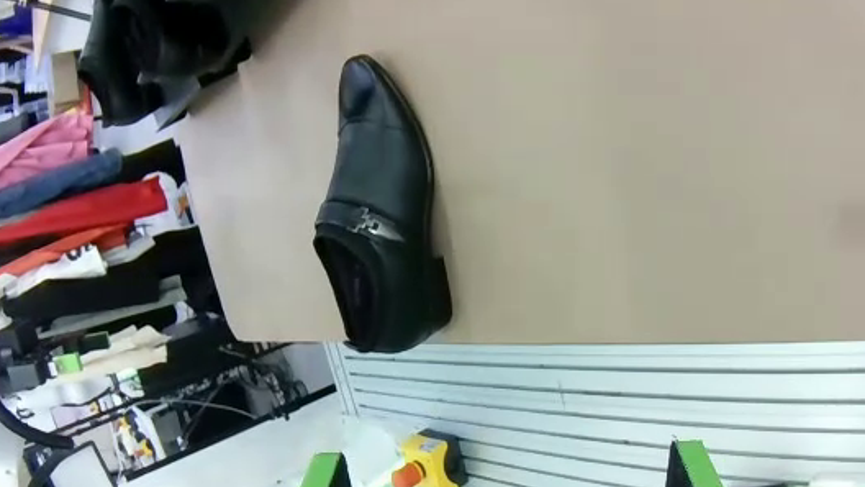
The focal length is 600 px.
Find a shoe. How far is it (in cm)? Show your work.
Position in the image: (385, 271)
Edges: (353, 58), (393, 351)
Size in the image = sqrt((393 - 353)**2 + (351 - 58)**2) = 296 px
Real size ~ 27.0 cm
Depth = focal length * real size / size in the image = 600 * 27.0 / 296 = 54.7 cm
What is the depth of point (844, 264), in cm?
31.8
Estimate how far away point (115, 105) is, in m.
0.705
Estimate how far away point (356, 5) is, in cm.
53.0
